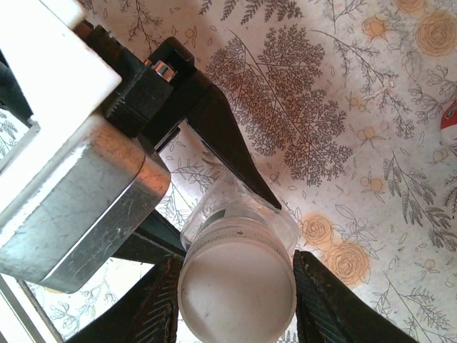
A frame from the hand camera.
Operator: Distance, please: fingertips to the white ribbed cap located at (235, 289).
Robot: 10mm
